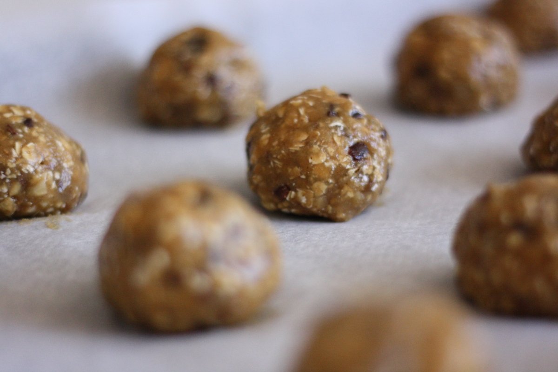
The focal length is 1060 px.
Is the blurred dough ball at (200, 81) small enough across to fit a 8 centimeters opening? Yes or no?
Yes.
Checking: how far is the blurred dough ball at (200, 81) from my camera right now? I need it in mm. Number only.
323
